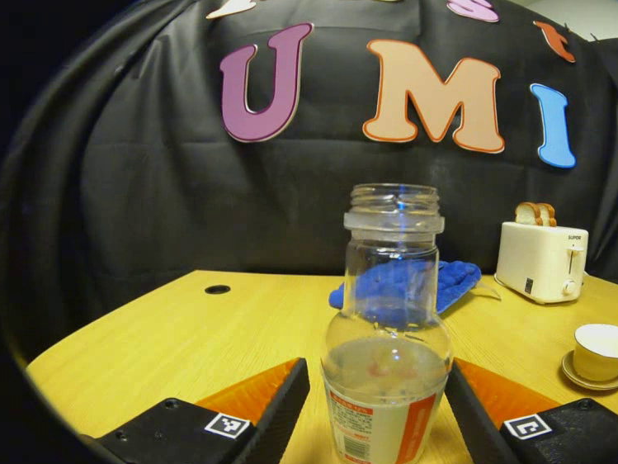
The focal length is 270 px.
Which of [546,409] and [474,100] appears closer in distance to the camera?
[546,409]

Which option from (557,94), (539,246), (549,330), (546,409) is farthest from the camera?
(557,94)

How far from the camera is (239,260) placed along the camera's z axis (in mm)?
628

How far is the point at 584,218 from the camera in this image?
40.7cm

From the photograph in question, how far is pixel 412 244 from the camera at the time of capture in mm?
89

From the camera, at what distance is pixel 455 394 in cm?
9.3

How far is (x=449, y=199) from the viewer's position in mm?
523

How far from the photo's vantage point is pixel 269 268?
0.619 meters

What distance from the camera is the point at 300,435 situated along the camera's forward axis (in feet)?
0.474

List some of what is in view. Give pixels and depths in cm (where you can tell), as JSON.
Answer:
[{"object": "counter", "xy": [181, 343], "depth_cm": 29.6}, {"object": "bottle", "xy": [387, 333], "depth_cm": 9.1}, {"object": "cup", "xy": [602, 352]}]

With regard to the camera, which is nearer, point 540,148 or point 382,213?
point 382,213

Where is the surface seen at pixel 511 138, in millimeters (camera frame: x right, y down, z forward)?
(473, -282, 471)

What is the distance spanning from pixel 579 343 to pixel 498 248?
0.456 m

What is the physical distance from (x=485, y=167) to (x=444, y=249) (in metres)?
0.248

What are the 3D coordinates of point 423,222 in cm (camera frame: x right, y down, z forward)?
(4.1, -0.4, 8.9)

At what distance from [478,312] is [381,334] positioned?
354 millimetres

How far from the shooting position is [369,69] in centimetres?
50.5

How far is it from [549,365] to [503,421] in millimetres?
229
